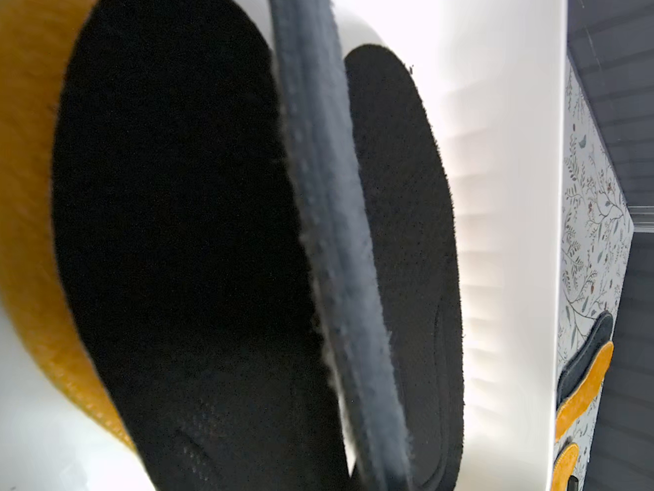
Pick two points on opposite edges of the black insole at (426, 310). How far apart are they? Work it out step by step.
Real size: about 23.1 cm
Edges: (382, 47), (455, 483)
Size in the image = sqrt((455 - 382)^2 + (483 - 47)^2) = 442 px
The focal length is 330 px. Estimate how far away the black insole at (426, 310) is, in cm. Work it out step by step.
Depth = focal length * real size / size in the image = 330 * 23.1 / 442 = 17.2 cm
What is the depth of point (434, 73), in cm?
19.0
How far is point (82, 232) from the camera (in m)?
0.08
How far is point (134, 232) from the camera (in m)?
0.09
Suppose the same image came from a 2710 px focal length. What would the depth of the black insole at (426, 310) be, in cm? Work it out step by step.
Depth = focal length * real size / size in the image = 2710 * 23.1 / 442 = 141.6 cm
